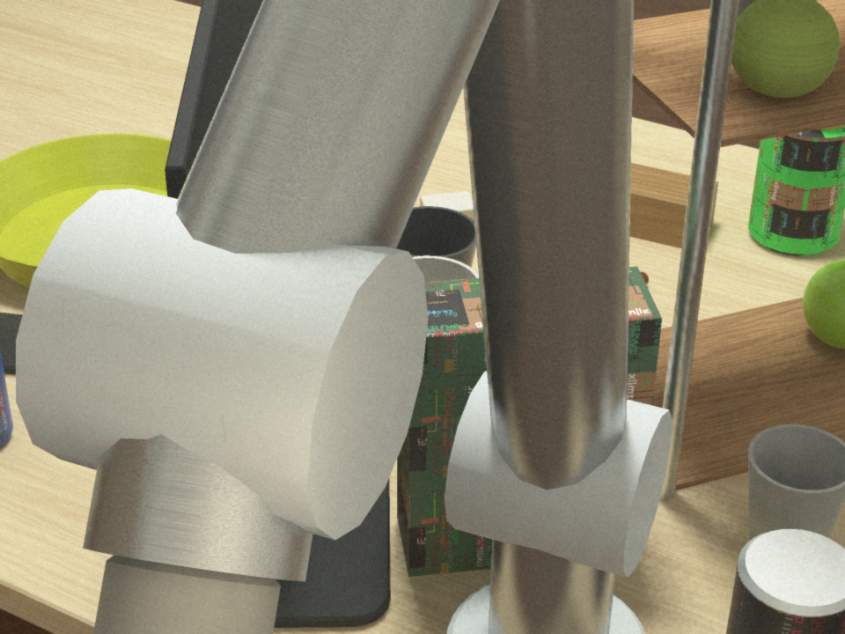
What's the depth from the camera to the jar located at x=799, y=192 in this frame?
1.39 metres
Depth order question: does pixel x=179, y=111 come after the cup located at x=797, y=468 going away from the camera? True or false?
False
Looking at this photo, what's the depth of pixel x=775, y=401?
1.25 metres
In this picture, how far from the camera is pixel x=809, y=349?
1.31 metres
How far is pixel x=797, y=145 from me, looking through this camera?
1.37 metres
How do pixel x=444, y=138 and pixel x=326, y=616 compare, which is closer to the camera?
Pixel x=326, y=616
